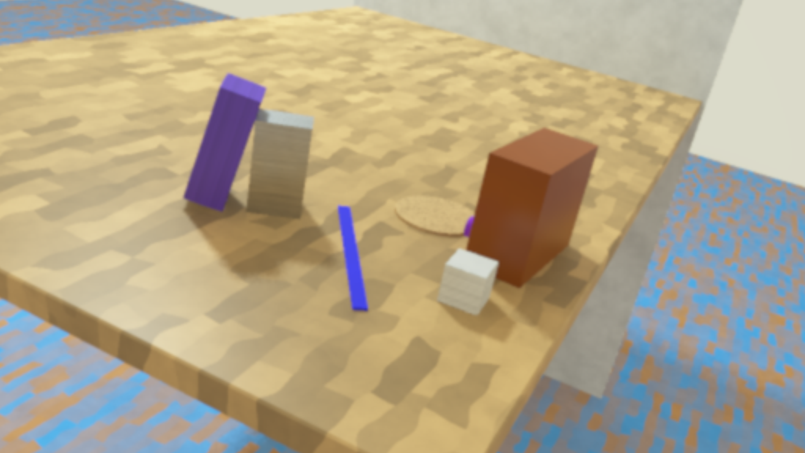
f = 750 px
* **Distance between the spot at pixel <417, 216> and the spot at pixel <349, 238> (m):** 0.112 metres
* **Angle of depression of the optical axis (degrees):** 25°
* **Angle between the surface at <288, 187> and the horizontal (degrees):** 90°
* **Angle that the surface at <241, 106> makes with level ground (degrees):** 89°
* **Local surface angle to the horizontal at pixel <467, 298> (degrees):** 90°
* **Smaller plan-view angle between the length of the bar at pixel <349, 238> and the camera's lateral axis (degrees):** 82°
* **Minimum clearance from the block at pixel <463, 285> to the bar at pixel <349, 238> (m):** 0.070 metres
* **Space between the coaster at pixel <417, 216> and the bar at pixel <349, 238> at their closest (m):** 0.055 metres
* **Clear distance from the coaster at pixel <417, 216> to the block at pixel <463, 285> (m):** 0.110 metres
